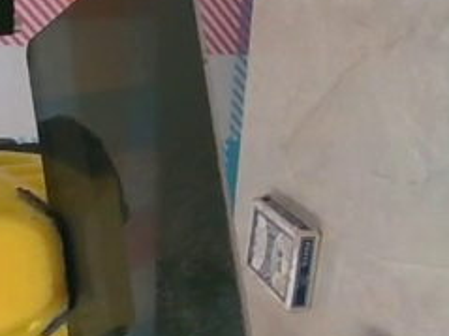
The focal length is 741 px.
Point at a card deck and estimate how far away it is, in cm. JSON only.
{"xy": [282, 250], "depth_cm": 58.2}
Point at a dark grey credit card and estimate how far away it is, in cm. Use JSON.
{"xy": [153, 325], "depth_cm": 10.5}
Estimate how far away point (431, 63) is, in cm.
42.6
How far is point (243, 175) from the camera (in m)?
0.702
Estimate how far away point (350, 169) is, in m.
0.514
